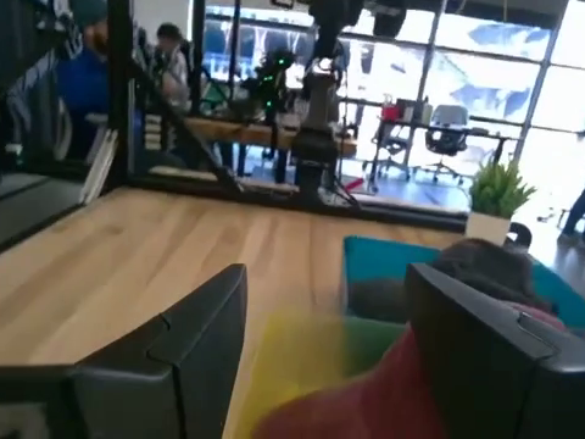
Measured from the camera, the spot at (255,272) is 0.51 m away.
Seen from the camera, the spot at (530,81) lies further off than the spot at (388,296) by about 3.84 m.
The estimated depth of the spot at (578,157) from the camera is 4.34 m.
